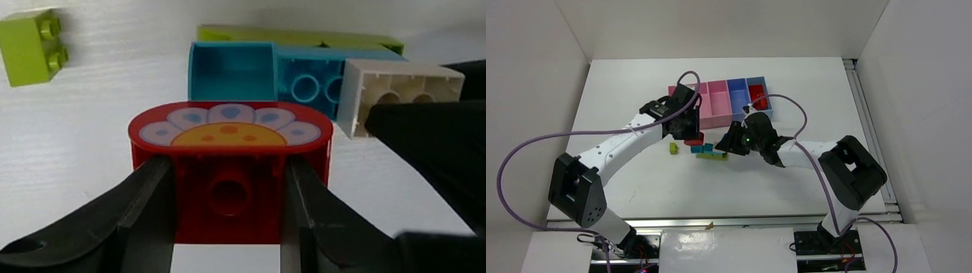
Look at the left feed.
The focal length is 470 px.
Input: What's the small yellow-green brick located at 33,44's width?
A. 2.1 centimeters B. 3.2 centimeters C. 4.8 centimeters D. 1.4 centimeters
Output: B
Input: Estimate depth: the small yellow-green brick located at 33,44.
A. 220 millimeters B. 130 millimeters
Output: A
